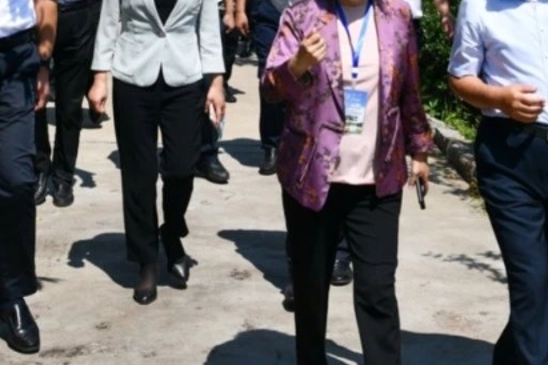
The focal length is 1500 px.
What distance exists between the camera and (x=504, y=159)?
5291 mm

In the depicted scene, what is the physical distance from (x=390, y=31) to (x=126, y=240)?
2.91m

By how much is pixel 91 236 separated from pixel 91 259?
0.48 m

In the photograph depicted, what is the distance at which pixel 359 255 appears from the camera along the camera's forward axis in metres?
5.38

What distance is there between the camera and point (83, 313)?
23.4 feet

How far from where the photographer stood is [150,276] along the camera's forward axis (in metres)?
7.35

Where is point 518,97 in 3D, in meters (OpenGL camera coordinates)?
(0.84, 0.29, -5.11)

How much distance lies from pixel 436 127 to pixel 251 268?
377 centimetres

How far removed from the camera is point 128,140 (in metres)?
7.36

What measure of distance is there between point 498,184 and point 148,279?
249cm

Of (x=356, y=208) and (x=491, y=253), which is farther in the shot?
(x=491, y=253)

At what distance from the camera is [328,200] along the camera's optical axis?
5451 mm

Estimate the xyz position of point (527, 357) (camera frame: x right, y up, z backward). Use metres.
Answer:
(0.88, -0.61, -5.21)

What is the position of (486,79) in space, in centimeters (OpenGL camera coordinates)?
(77, 37, -539)

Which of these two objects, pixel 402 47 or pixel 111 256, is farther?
pixel 111 256

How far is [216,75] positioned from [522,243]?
2484 mm

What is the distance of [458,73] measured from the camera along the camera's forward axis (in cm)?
540

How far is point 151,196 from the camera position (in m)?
7.32

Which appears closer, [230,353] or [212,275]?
[230,353]

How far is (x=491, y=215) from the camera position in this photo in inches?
214

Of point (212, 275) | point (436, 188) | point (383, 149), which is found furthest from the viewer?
point (436, 188)

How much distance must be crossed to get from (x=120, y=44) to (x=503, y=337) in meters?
2.44

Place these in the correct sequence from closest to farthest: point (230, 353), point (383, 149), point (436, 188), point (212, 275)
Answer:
point (383, 149), point (230, 353), point (212, 275), point (436, 188)
